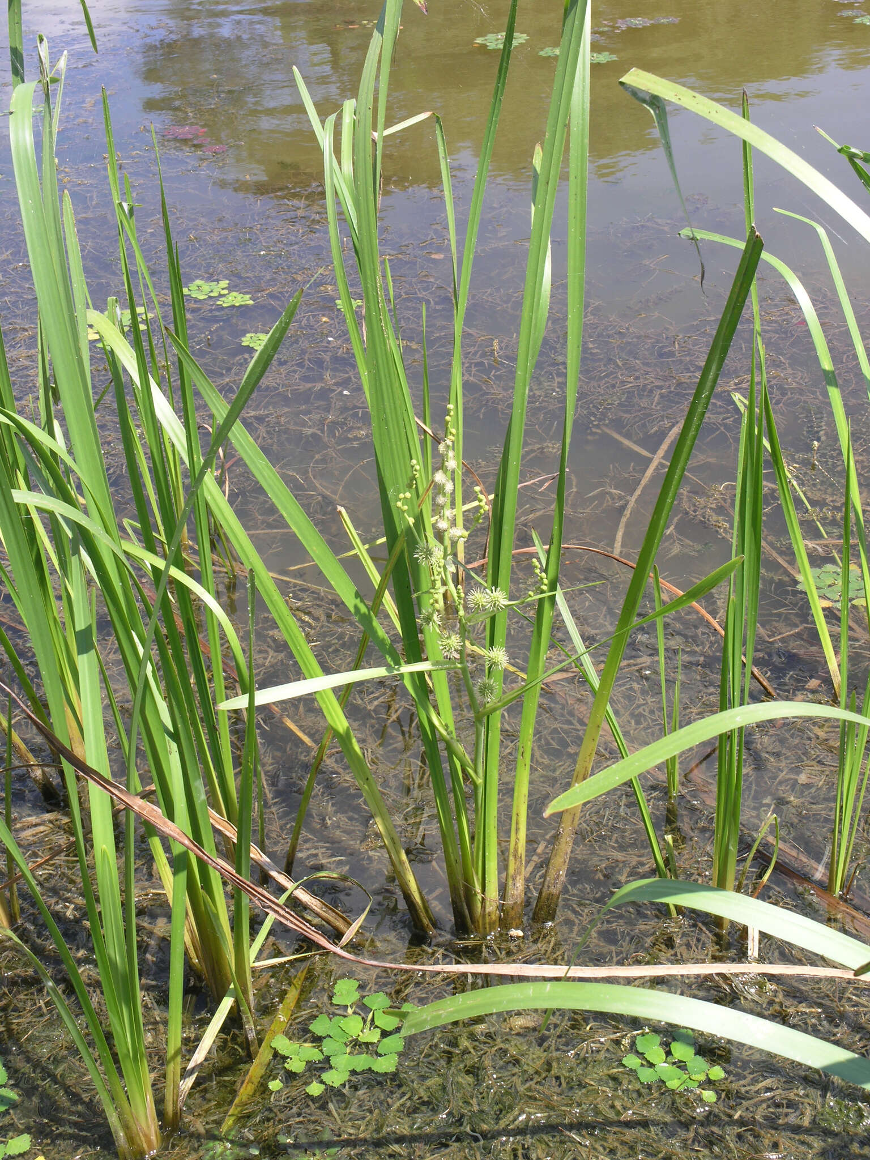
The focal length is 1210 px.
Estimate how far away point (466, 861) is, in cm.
114.8
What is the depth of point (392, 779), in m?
1.459
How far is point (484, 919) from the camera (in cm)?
119.5
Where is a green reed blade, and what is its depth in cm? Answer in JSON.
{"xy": [646, 559], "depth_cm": 95.0}
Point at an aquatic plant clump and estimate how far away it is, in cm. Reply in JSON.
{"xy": [347, 1040], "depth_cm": 112.5}
